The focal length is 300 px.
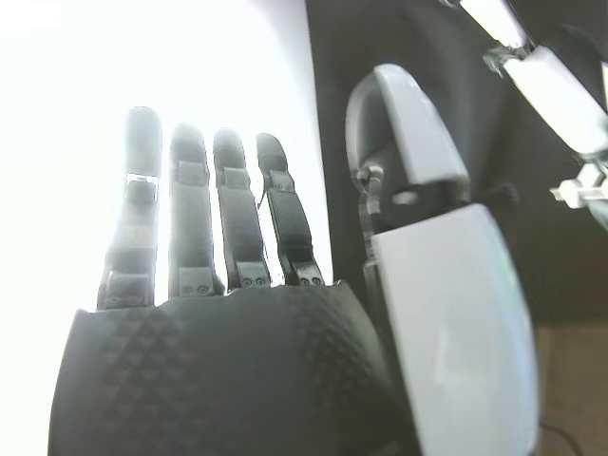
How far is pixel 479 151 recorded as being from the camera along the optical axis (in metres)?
0.72

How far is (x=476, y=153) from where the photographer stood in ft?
2.35
